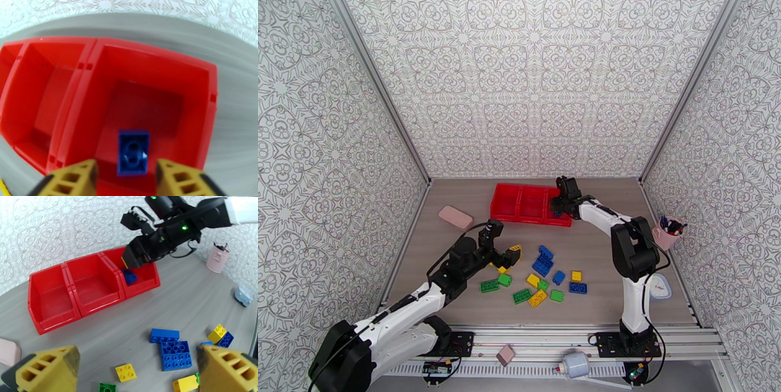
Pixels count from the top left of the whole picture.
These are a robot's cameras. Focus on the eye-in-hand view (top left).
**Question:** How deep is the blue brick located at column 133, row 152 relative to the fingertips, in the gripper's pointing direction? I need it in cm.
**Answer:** 4.1cm

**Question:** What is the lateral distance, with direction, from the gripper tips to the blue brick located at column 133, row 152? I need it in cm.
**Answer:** right by 0.4cm

